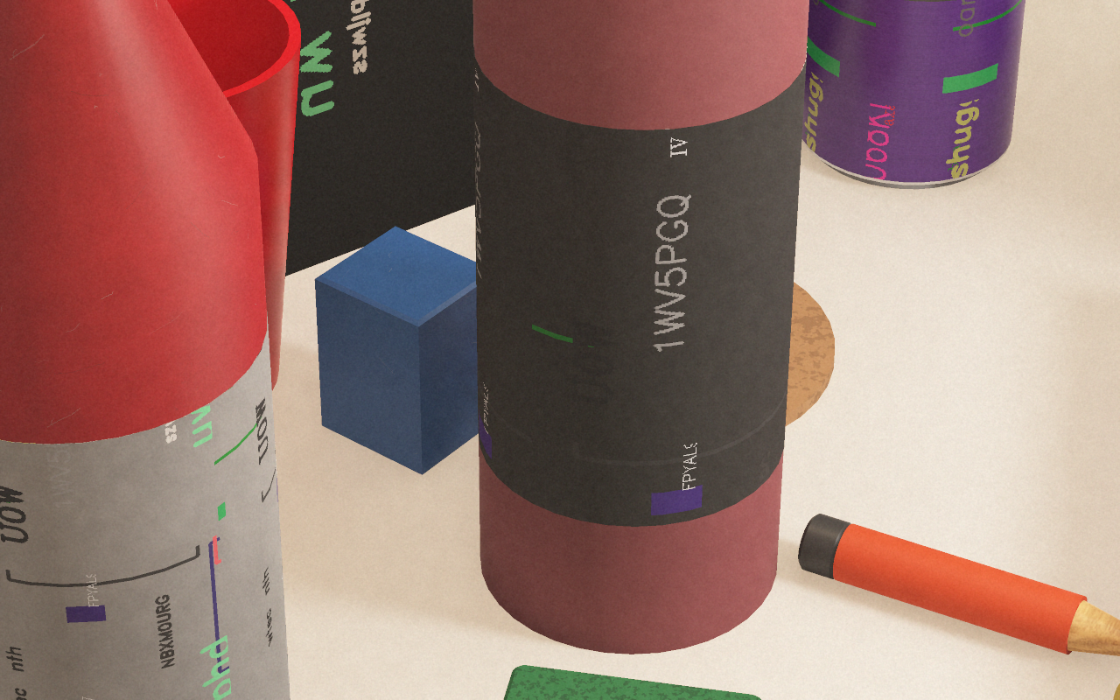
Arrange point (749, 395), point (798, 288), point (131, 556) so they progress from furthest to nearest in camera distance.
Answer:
point (798, 288), point (749, 395), point (131, 556)

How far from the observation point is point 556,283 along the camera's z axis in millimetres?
711

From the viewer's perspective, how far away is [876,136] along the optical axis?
931 mm

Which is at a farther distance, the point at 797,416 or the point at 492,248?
the point at 797,416

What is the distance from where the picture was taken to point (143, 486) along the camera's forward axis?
0.598 meters

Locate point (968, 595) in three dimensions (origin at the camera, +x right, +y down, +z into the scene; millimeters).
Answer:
(100, 60, 769)

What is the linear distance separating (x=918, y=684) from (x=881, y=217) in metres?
0.211

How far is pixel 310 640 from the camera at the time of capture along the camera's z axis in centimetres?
77.2

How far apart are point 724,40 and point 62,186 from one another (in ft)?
0.561

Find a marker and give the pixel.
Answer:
(956,587)

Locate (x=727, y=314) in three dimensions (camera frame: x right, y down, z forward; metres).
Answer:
(0.038, -0.008, 0.717)

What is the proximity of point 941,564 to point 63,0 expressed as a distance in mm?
306

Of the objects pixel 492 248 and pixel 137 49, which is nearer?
pixel 137 49

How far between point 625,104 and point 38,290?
0.529 ft

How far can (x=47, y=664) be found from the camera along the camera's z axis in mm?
619

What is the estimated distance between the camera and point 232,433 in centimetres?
60.8

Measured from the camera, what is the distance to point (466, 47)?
1.322 meters

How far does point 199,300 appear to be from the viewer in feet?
1.916
